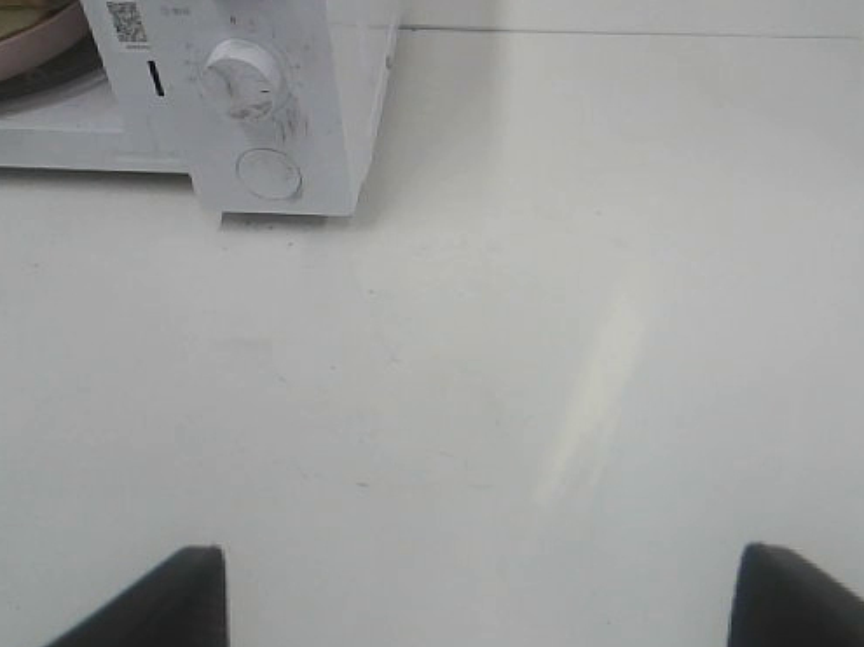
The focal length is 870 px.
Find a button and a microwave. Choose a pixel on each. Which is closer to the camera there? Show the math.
Button: pixel (269, 175), depth ≈ 49.5 cm
Microwave: pixel (250, 96), depth ≈ 44.0 cm
Comparison: 44.0 < 49.5
Closer: microwave
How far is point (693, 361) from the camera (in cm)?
46.5
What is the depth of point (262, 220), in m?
0.539
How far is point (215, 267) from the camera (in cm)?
51.2
